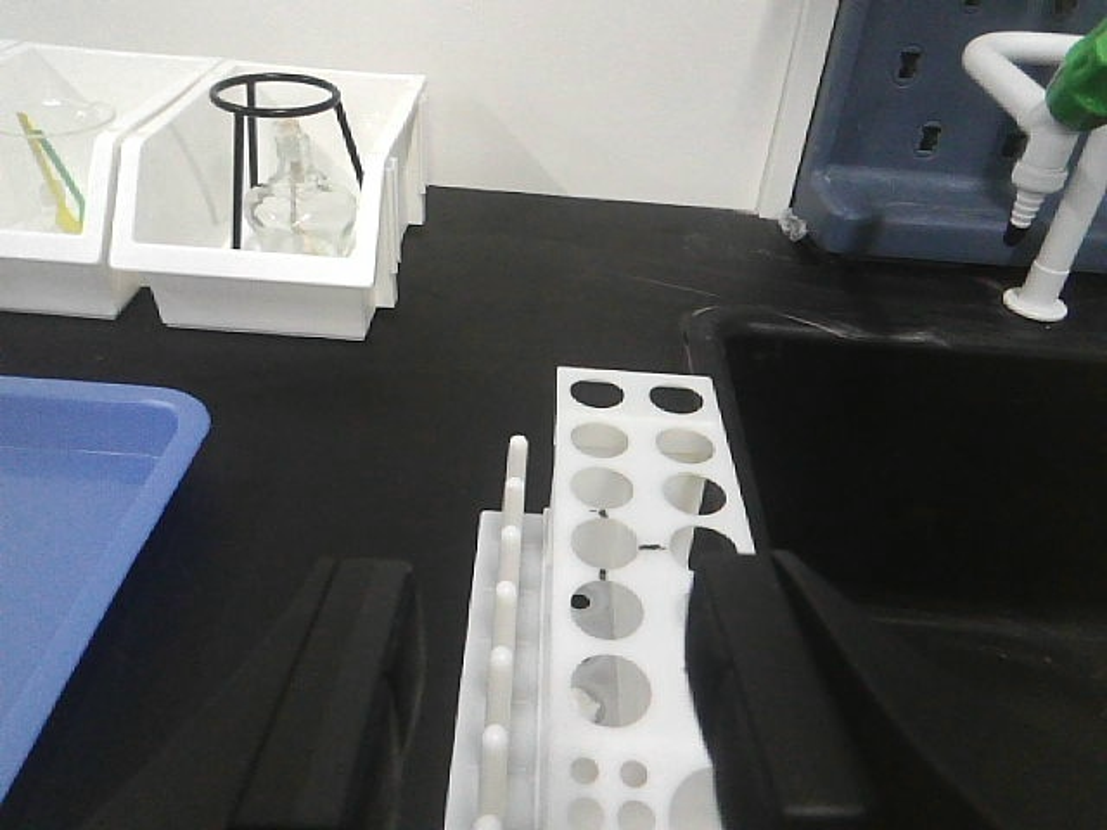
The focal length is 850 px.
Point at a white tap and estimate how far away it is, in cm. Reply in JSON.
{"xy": [1038, 173], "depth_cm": 43.1}
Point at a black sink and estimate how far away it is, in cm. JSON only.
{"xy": [900, 450], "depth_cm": 64.8}
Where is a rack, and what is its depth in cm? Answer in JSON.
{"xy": [627, 521], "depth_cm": 29.8}
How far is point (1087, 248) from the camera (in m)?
0.660
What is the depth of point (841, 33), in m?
0.662
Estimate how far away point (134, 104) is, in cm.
67.7
